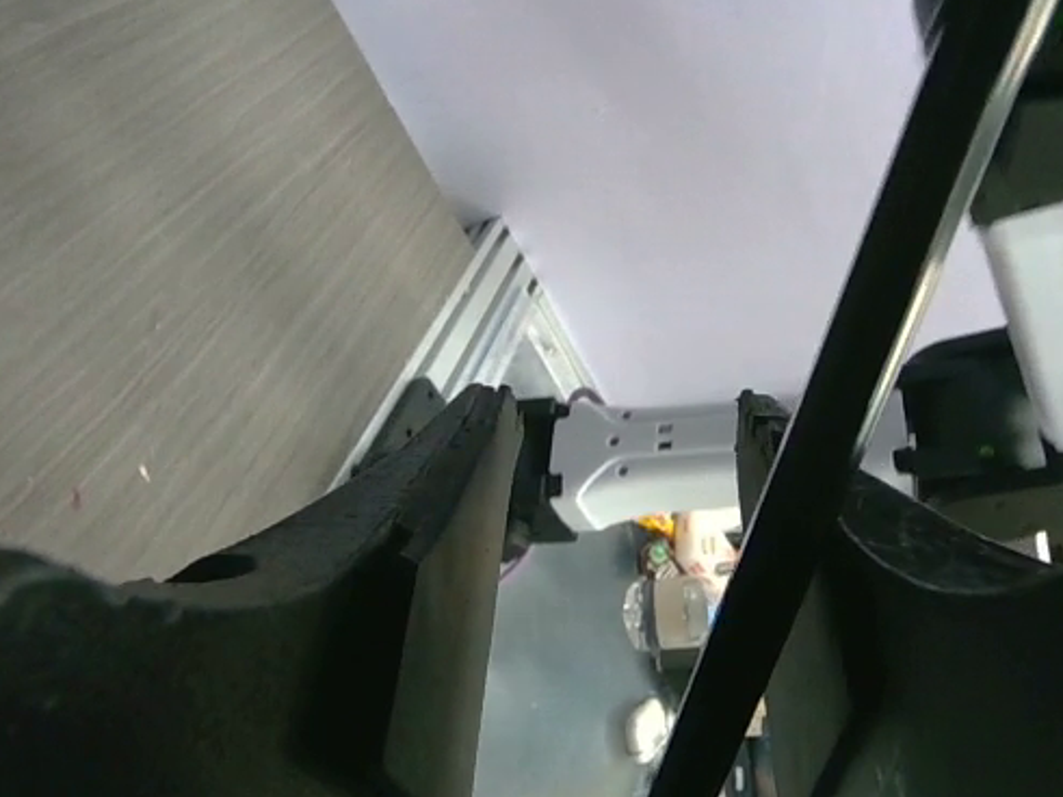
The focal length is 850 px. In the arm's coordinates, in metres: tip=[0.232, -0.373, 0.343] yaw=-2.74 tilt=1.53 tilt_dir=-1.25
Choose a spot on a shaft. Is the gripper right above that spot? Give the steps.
Shaft: pixel (877, 273)
Where the gripper would land: left of the image
Error right in the image ~ -0.052 m (measured in the arm's xy plane; from this camera angle, the point appears right of the landing spot)
Error up in the image ~ -0.022 m
Image right, in the arm's axes = (cos(yaw), sin(yaw)) = (cos(-2.74), sin(-2.74)) = (-0.920, -0.391)
Image up, in the arm's axes = (-sin(yaw), cos(yaw)) = (0.391, -0.920)
Move = error right * image right + error up * image up = -0.052 * (-0.920, -0.391) + (-0.022) * (0.391, -0.920) = (0.039, 0.041) m
Goal = tip + move = (0.232, -0.373) + (0.039, 0.041) = (0.271, -0.332) m
Distance to move = sqrt(0.039**2 + 0.041**2) = 0.057 m
Lined up (within 0.02 m)? 0.057 >= 0.02, so no
